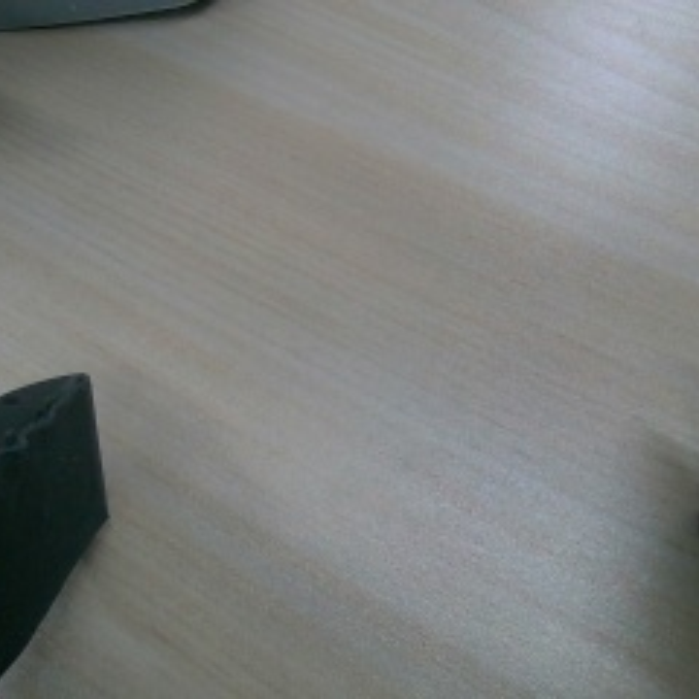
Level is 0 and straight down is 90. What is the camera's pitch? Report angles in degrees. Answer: 64
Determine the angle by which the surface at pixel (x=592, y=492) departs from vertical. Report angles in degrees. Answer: 90
